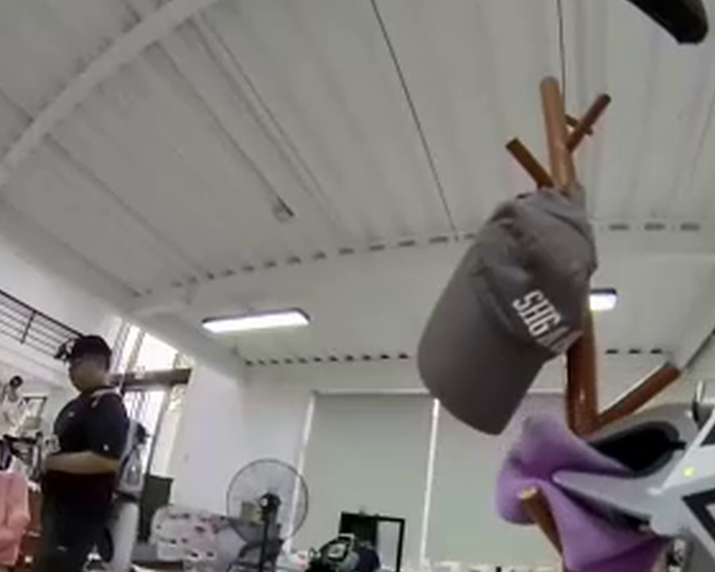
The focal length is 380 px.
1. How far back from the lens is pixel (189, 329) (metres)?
about 4.467 metres
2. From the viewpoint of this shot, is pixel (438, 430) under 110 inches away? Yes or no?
no
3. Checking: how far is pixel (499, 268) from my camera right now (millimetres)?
about 294 millimetres
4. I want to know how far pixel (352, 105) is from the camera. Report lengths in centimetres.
about 197.2 centimetres
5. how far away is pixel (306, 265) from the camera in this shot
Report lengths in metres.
about 3.144 metres
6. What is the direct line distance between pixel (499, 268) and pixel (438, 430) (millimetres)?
about 3981 millimetres
